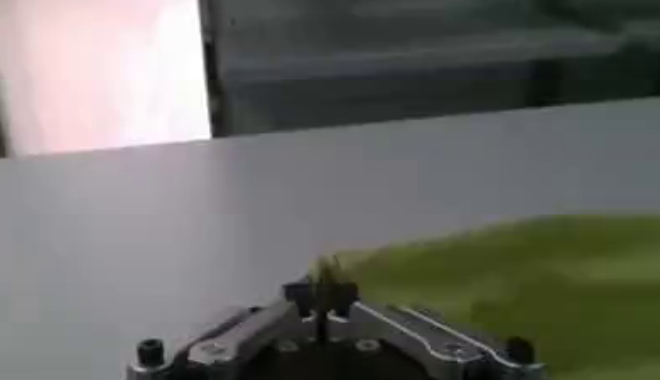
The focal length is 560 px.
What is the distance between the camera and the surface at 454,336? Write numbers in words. Sixteen centimetres
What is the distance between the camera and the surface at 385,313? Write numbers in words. Seventeen centimetres
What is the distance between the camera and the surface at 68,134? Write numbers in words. One hundred sixty-six centimetres
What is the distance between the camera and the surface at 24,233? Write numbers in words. Forty-three centimetres
